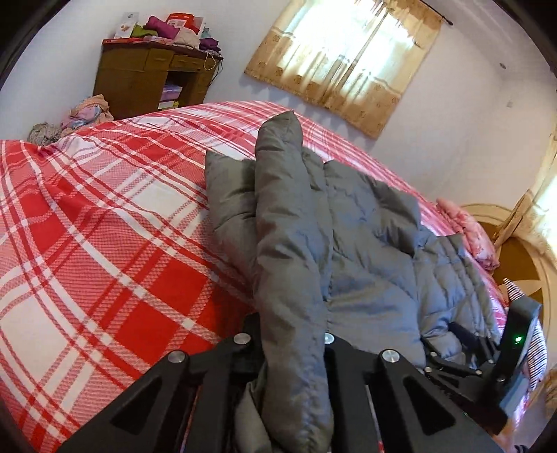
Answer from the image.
Give me the depth of the grey puffy jacket near (366, 244).
Answer: about 19.3 cm
From this vantage point, how far off is the brown wooden cabinet?
Answer: about 97.1 cm
Guess how far the point at (386, 245) is from the lens.
Answer: about 21.1 cm
quick check: the point at (349, 221) or the point at (327, 106) closer to cam?
Answer: the point at (349, 221)
